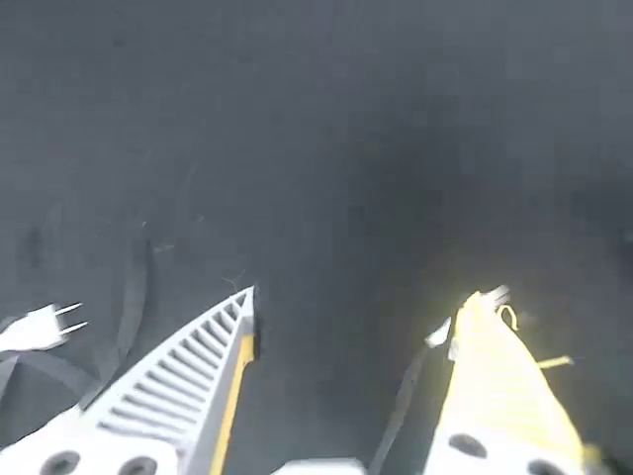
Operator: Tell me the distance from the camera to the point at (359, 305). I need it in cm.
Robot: roughly 30.4 centimeters
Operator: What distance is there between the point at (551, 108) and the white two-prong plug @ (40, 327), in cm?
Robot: roughly 38.6 centimeters
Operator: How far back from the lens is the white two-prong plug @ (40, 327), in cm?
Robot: roughly 28.2 centimeters
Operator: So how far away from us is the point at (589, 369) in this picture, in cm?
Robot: roughly 30.5 centimeters
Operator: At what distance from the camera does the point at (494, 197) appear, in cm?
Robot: roughly 32.4 centimeters
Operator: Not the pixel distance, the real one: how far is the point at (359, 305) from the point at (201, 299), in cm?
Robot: roughly 10.6 centimeters
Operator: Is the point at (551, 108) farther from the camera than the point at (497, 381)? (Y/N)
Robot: Y
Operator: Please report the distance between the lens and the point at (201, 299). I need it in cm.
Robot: roughly 29.7 centimeters
